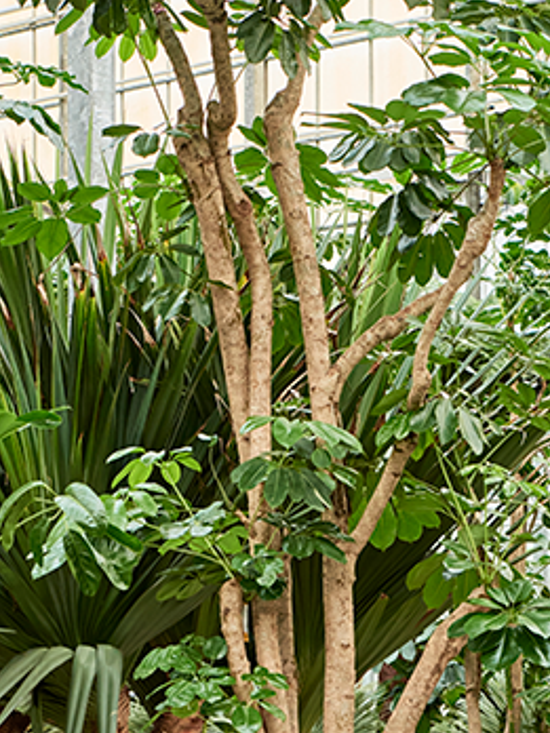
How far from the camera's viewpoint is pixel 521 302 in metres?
5.03

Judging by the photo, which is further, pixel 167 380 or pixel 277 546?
pixel 167 380

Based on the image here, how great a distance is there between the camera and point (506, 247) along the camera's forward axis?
576 cm

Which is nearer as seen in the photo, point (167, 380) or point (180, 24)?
point (180, 24)

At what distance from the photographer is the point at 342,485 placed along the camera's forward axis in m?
3.85

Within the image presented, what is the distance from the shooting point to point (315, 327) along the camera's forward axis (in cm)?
376

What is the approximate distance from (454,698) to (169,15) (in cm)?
286

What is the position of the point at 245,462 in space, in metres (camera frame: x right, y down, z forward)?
(-0.05, 0.17, 3.56)

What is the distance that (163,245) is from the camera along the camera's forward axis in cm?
440

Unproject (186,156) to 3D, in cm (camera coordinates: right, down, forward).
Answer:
(-16, -38, 372)

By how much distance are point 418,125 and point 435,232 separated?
0.32 meters

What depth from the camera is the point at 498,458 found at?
178 inches

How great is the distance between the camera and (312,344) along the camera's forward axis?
12.3 feet

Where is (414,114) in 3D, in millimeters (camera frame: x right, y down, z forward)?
(238, -431, 3459)

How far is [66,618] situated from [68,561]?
48cm

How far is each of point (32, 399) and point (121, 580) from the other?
100 cm

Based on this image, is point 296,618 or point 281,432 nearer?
point 281,432

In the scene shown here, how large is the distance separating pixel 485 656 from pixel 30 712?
4.06 ft

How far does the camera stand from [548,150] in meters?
3.30

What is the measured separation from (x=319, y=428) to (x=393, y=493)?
16.2 inches

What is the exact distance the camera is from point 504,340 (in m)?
4.38
